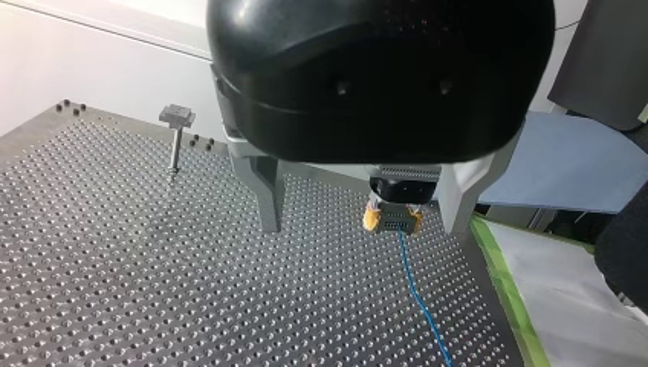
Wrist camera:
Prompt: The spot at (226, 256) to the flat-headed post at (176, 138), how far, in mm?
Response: Approximately 237mm.

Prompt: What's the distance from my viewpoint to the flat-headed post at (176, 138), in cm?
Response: I'd estimate 74.2cm.

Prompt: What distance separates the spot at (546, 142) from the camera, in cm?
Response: Its depth is about 118.2cm.

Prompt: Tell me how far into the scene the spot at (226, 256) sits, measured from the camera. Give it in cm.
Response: Approximately 62.1cm.

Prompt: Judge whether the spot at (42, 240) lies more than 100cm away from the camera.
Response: No.

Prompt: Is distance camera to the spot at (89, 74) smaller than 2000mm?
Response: Yes.

